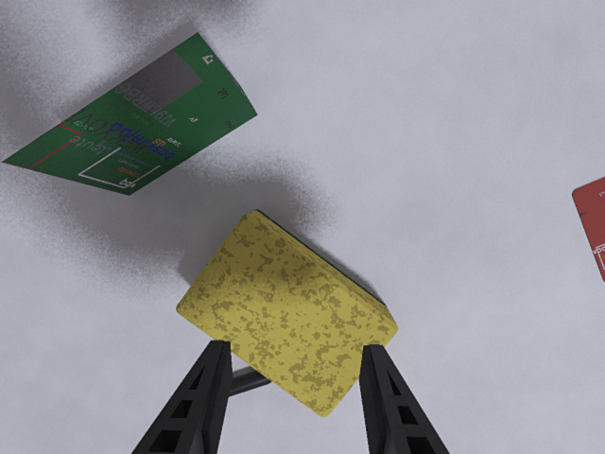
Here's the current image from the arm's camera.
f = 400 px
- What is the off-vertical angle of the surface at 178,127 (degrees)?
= 13
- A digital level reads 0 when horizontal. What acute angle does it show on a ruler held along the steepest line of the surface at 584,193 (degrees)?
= 0
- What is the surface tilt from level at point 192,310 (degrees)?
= 0
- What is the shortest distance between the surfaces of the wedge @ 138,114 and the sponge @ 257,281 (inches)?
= 1.6
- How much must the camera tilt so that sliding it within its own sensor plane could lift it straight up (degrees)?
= 83
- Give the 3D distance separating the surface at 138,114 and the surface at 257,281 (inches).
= 3.3
